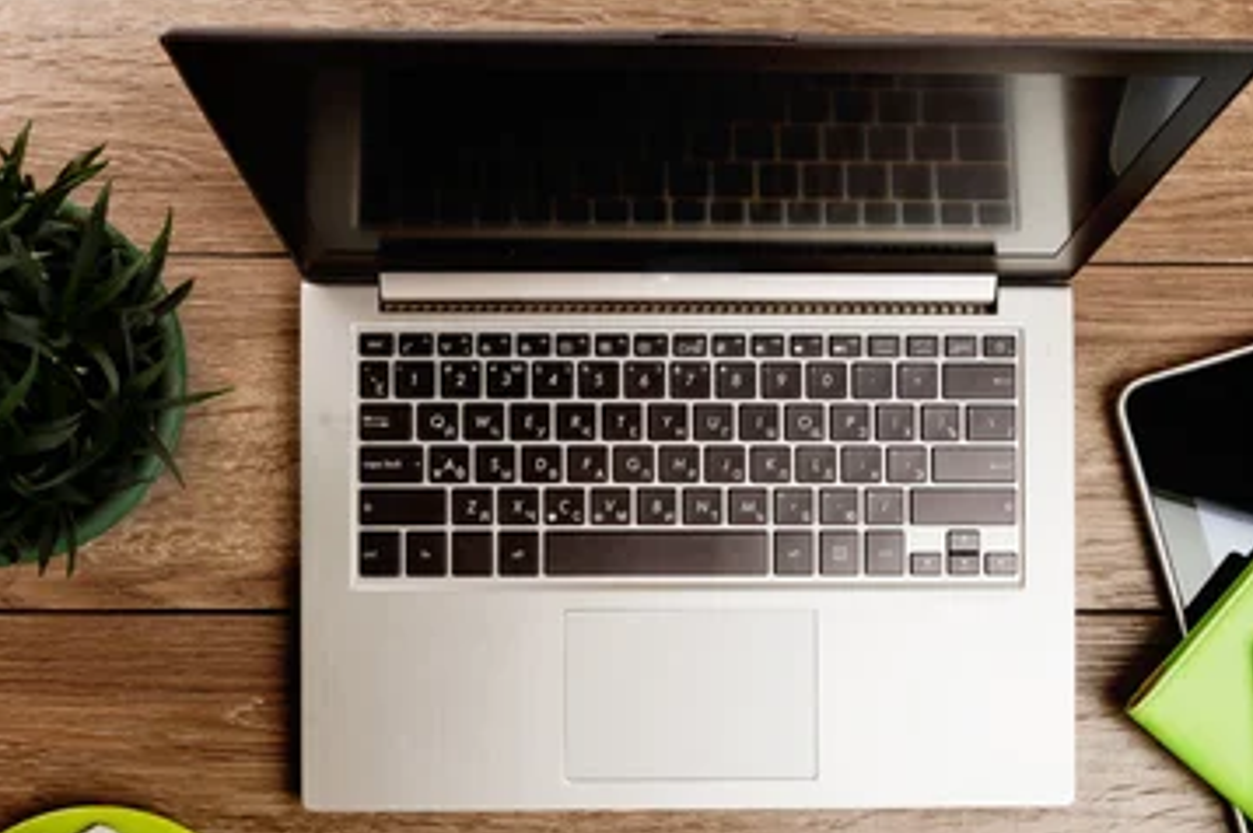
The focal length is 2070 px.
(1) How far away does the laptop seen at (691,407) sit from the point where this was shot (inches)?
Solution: 33.2 inches
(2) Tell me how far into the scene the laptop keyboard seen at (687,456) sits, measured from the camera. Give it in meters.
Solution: 0.843 meters
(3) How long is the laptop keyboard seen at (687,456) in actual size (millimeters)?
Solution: 268 millimeters
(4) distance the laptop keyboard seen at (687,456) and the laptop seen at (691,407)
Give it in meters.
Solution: 0.020 meters
